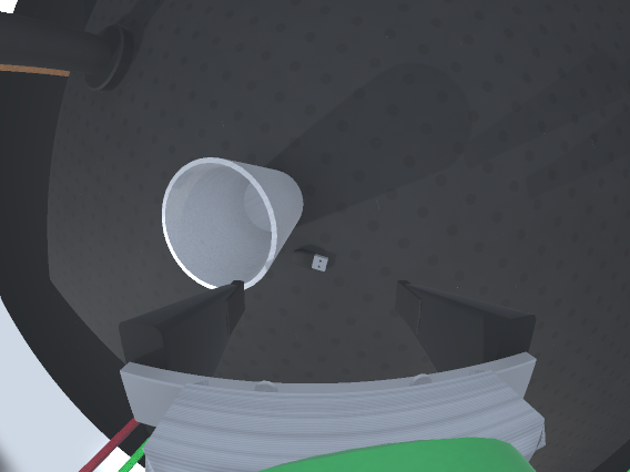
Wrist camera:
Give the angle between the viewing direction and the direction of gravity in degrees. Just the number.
21
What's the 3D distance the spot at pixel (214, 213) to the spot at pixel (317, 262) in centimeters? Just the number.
9
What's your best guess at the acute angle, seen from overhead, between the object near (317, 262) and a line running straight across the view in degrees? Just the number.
12
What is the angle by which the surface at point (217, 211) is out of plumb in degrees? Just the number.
8
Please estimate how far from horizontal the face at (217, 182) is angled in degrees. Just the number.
82
